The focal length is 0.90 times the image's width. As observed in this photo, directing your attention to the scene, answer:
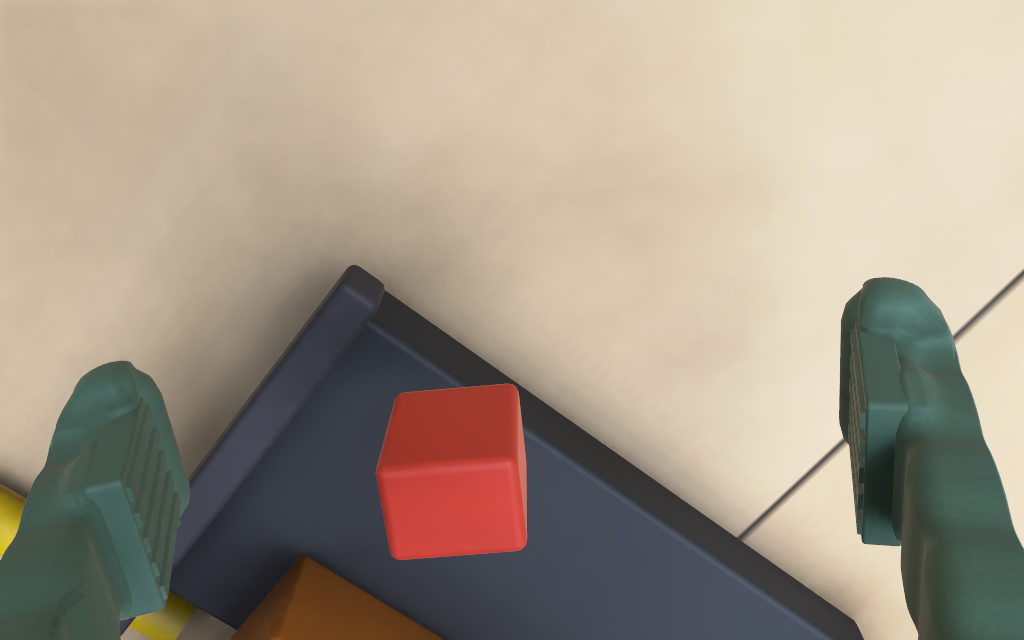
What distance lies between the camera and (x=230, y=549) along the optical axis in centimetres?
24.1

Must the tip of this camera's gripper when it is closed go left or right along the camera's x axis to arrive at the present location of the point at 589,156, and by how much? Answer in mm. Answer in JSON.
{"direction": "right", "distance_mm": 21}

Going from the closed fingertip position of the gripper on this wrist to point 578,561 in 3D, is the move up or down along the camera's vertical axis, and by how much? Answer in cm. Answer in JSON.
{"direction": "down", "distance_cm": 4.9}

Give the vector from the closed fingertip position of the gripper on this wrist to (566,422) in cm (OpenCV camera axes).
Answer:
(1.7, 1.3, 7.0)

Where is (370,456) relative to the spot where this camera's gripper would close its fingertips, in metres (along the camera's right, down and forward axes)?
(-0.033, 0.020, 0.054)

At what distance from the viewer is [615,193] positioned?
226 millimetres

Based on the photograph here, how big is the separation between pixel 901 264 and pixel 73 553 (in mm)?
196

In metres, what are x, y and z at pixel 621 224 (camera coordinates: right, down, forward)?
(0.027, -0.024, 0.229)

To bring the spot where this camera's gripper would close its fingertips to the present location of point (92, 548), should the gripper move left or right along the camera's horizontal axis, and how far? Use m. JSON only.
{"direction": "left", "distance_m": 0.059}

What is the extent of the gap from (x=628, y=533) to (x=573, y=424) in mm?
32

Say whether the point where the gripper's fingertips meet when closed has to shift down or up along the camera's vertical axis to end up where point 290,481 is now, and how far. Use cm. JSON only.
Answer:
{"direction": "down", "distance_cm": 2.7}

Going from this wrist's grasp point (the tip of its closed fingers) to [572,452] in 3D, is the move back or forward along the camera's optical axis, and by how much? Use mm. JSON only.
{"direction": "forward", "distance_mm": 57}

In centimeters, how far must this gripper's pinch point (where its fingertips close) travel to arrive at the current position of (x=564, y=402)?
7.4

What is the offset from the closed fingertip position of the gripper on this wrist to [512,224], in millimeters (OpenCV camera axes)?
(2, -38, 53)

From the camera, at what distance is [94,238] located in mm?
231

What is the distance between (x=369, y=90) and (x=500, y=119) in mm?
31

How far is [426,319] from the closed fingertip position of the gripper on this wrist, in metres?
0.07

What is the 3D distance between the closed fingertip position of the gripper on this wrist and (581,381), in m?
0.07

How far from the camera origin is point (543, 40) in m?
0.21

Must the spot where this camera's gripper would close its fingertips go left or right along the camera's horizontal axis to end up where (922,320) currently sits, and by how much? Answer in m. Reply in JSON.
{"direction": "right", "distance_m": 0.070}
